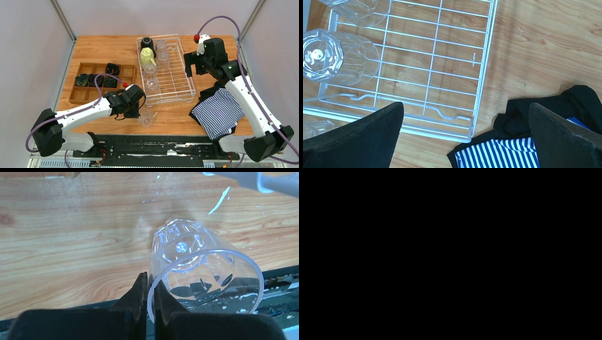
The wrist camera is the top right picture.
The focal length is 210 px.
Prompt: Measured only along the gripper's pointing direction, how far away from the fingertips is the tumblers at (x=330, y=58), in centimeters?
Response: 11.1cm

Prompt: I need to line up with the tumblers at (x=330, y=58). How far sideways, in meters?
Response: 0.177m to the left

